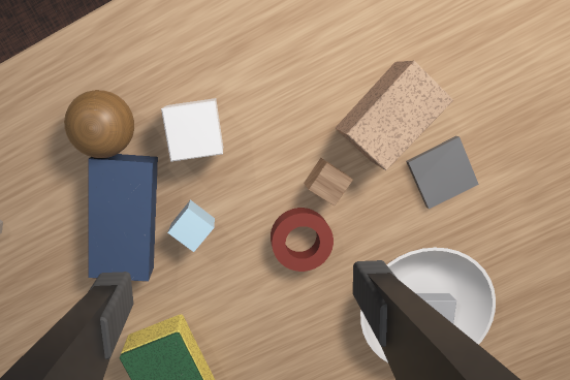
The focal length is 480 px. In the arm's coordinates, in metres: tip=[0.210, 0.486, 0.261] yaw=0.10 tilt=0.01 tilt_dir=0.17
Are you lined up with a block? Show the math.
Block: pixel (192, 129)
Where the gripper would land: (232, 139)
Error right in the picture ≈ -0.032 m
Error up in the picture ≈ 0.016 m
Picture right, in the arm's axes = (cos(yaw), sin(yaw)) = (cos(0.10), sin(0.10)) = (0.995, 0.100)
Picture up, in the arm's axes = (-sin(yaw), cos(yaw)) = (-0.100, 0.995)
Move = error right × picture right + error up × picture up = -0.032 × (0.995, 0.100) + 0.016 × (-0.100, 0.995) = (-0.033, 0.013) m
Goal = tip + move = (0.210, 0.486) + (-0.033, 0.013) = (0.177, 0.499) m
Distance to move = √((-0.033)² + 0.013²) = 0.035 m
Lined up (within 0.02 m)? 0.035 ≥ 0.02, so no
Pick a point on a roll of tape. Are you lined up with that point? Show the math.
Roll of tape: pixel (309, 255)
Where the gripper would land: (232, 139)
Error right in the picture ≈ 0.068 m
Error up in the picture ≈ -0.110 m
Picture right, in the arm's axes = (cos(yaw), sin(yaw)) = (cos(0.10), sin(0.10)) = (0.995, 0.100)
Picture up, in the arm's axes = (-sin(yaw), cos(yaw)) = (-0.100, 0.995)
Move = error right × picture right + error up × picture up = 0.068 × (0.995, 0.100) + (-0.110) × (-0.100, 0.995) = (0.079, -0.103) m
Goal = tip + move = (0.210, 0.486) + (0.079, -0.103) = (0.289, 0.383) m
Distance to move = √(0.079² + (-0.103)²) = 0.130 m
Lined up (within 0.02 m)? 0.130 ≥ 0.02, so no
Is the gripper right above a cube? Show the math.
Cube: pixel (191, 225)
Where the gripper would land: (232, 139)
Error right in the picture ≈ -0.039 m
Error up in the picture ≈ -0.070 m
Picture right, in the arm's axes = (cos(yaw), sin(yaw)) = (cos(0.10), sin(0.10)) = (0.995, 0.100)
Picture up, in the arm's axes = (-sin(yaw), cos(yaw)) = (-0.100, 0.995)
Move = error right × picture right + error up × picture up = -0.039 × (0.995, 0.100) + (-0.070) × (-0.100, 0.995) = (-0.032, -0.074) m
Goal = tip + move = (0.210, 0.486) + (-0.032, -0.074) = (0.178, 0.412) m
Distance to move = √((-0.032)² + (-0.074)²) = 0.081 m
Lined up (within 0.02 m)? 0.081 ≥ 0.02, so no
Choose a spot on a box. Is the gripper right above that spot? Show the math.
Box: pixel (393, 113)
Where the gripper would land: (232, 139)
Error right in the picture ≈ 0.132 m
Error up in the picture ≈ 0.022 m
Picture right, in the arm's axes = (cos(yaw), sin(yaw)) = (cos(0.10), sin(0.10)) = (0.995, 0.100)
Picture up, in the arm's axes = (-sin(yaw), cos(yaw)) = (-0.100, 0.995)
Move = error right × picture right + error up × picture up = 0.132 × (0.995, 0.100) + 0.022 × (-0.100, 0.995) = (0.129, 0.035) m
Goal = tip + move = (0.210, 0.486) + (0.129, 0.035) = (0.339, 0.521) m
Distance to move = √(0.129² + 0.035²) = 0.134 m
Lined up (within 0.02 m)? 0.134 ≥ 0.02, so no
